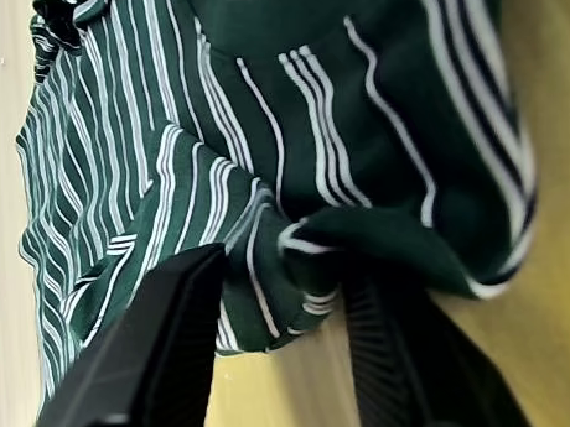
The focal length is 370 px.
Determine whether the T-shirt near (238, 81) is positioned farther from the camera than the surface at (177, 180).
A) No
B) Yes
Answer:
A) No
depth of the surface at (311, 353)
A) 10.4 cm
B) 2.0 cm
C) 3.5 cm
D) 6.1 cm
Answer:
A) 10.4 cm
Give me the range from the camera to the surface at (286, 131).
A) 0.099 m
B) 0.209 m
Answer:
A) 0.099 m
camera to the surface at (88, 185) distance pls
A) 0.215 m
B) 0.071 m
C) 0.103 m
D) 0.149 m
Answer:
A) 0.215 m
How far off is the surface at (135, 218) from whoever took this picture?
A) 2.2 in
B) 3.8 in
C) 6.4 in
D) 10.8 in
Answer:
C) 6.4 in
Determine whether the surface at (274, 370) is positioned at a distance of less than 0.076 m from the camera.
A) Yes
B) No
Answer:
B) No
